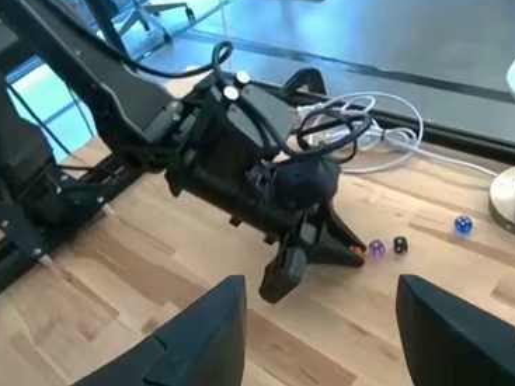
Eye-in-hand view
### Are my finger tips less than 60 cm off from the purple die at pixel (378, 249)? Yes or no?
Yes.

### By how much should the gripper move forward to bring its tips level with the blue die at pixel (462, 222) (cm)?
~36 cm.

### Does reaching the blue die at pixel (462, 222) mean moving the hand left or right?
Right.

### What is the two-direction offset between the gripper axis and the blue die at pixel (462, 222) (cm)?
Right: 18 cm, down: 13 cm.

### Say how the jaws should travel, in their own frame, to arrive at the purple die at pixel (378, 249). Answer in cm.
Right: 9 cm, down: 16 cm, forward: 36 cm.

